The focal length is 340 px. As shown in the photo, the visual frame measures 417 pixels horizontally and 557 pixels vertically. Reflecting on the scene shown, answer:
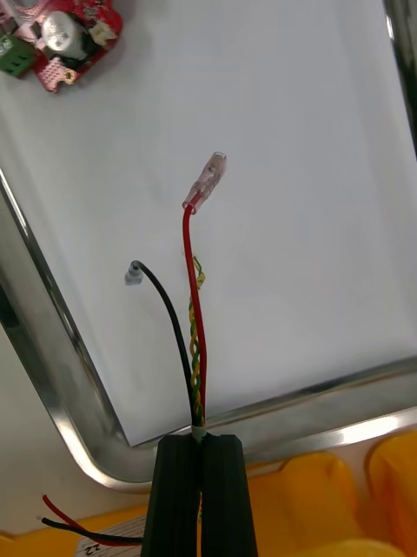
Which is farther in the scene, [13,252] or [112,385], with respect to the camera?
[112,385]

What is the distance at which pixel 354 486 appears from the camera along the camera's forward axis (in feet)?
0.752

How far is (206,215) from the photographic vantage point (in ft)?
0.621

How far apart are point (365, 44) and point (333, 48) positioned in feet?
0.051

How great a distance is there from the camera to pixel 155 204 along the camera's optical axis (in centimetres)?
18.8

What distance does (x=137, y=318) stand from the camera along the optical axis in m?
0.206

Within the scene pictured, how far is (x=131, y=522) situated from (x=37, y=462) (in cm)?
7.8

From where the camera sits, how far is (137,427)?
0.223 metres

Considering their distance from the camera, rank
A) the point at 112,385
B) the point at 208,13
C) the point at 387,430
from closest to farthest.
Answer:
the point at 208,13, the point at 387,430, the point at 112,385

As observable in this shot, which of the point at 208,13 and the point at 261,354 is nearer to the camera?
the point at 208,13

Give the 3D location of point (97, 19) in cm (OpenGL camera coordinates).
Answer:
(-4.8, 11.9, -15.7)

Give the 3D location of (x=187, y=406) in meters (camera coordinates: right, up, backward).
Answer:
(-0.009, -0.082, -0.219)

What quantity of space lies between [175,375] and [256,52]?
18.4 centimetres

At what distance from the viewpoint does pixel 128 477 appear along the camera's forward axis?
20.4 cm

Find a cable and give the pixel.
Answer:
(195,291)

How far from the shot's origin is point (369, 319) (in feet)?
0.663

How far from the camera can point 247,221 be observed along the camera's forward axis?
7.46 inches
